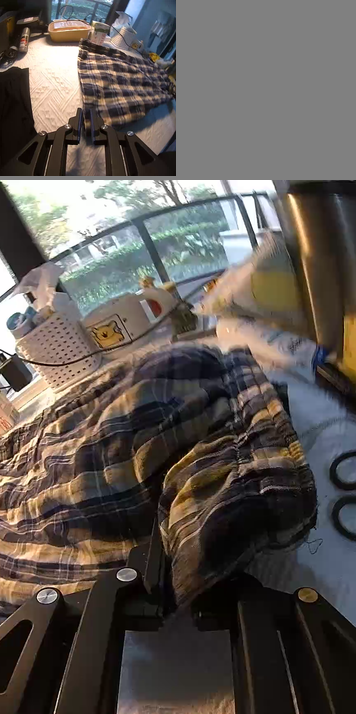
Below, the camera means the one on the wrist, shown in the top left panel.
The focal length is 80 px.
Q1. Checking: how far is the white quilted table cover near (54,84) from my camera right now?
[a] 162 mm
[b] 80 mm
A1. [a]

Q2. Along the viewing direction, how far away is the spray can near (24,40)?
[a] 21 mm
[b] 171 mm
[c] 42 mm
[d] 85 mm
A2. [b]

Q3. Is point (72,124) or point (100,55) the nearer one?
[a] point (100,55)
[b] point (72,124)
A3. [b]

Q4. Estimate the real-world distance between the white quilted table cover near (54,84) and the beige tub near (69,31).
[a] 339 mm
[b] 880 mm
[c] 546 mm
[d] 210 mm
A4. [d]

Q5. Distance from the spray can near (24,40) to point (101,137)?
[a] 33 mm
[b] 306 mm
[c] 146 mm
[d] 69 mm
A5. [b]

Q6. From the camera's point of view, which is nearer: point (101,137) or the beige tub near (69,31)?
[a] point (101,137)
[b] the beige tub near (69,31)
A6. [a]

